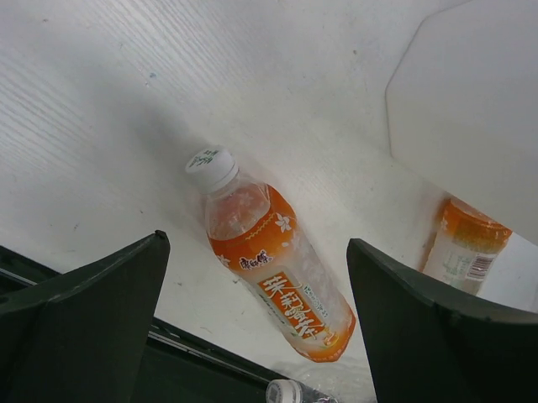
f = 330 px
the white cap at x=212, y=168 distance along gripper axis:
6.5 centimetres.
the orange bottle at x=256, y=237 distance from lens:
20.9 centimetres.
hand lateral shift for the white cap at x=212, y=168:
Left by 3.0 centimetres.
